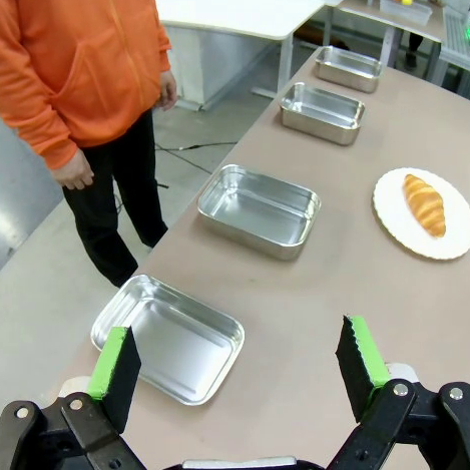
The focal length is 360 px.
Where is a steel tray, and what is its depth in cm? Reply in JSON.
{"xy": [168, 338], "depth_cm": 50.3}
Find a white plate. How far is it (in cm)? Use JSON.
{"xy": [391, 214], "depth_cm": 60.7}
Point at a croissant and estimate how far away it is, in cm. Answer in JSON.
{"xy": [424, 203], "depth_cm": 59.0}
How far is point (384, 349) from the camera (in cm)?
47.2
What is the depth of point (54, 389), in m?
0.456
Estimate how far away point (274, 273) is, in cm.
55.9
